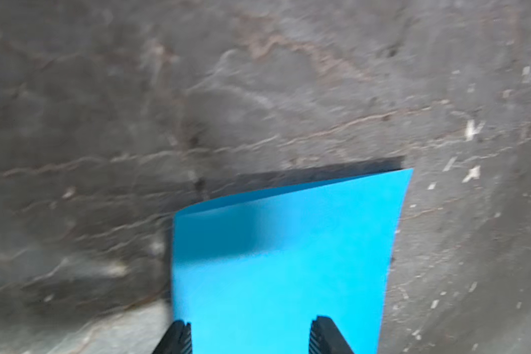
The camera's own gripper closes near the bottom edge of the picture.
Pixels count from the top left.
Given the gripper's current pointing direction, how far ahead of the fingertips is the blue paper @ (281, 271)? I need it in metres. 0.030 m
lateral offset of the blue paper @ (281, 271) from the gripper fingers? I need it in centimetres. right: 1.2 cm
